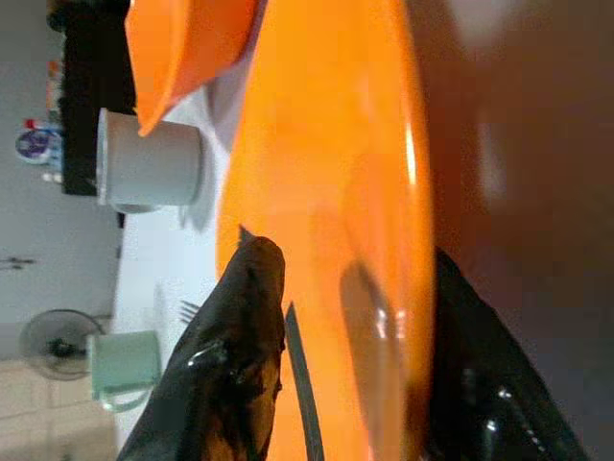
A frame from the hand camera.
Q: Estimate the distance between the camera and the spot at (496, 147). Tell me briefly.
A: The depth is 10.0 cm.
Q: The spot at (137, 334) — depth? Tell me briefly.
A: The depth is 51.7 cm.
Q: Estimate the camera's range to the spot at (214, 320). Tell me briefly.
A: It's roughly 6.8 cm from the lens.
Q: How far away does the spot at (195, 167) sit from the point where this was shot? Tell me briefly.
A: Roughly 34.6 cm.
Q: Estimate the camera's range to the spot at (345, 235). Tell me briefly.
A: Roughly 12.2 cm.
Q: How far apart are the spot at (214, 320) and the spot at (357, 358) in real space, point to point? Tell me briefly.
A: I'd say 5.6 cm.
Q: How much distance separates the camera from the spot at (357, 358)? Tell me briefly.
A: The camera is 11.0 cm from the spot at (357, 358).
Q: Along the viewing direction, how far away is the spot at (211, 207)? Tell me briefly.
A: Approximately 32.9 cm.
